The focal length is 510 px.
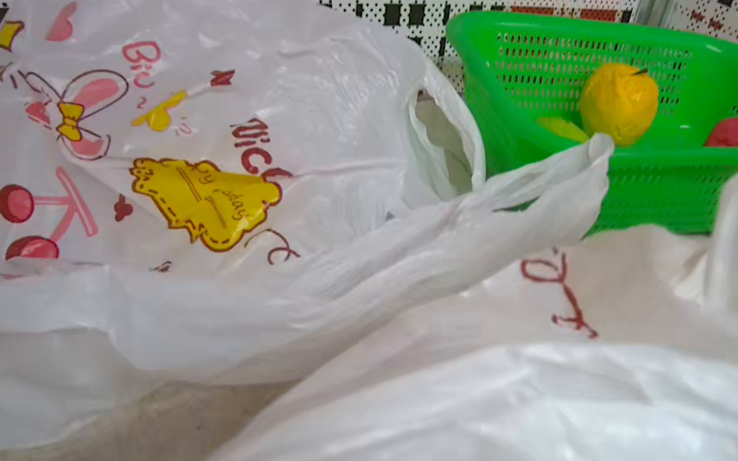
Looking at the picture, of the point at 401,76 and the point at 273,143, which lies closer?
the point at 273,143

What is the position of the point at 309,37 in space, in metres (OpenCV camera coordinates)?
(-0.037, -0.125, 0.391)

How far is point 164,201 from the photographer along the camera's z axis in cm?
33.7

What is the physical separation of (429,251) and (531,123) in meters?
0.15

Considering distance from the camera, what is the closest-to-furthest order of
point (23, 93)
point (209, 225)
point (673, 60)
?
point (209, 225) → point (23, 93) → point (673, 60)

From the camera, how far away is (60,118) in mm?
359

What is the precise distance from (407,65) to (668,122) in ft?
1.25

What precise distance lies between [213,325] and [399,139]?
0.677ft

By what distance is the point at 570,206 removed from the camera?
0.27 m

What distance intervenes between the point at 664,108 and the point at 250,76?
482 millimetres

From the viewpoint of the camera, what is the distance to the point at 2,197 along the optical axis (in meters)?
0.34

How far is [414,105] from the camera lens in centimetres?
39.4

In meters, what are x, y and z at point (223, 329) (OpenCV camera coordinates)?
(-0.057, 0.039, 0.222)

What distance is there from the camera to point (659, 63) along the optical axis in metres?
0.56

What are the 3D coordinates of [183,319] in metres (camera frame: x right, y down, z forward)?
(-0.071, 0.035, 0.220)

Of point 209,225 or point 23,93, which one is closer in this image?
point 209,225

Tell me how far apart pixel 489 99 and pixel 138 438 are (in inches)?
12.17

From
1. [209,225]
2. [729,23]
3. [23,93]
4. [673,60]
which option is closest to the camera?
[209,225]

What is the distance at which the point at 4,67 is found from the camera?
0.37 meters

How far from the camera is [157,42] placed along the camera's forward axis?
38.2cm

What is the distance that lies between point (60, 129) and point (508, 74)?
0.39 metres

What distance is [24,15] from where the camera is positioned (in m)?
0.38
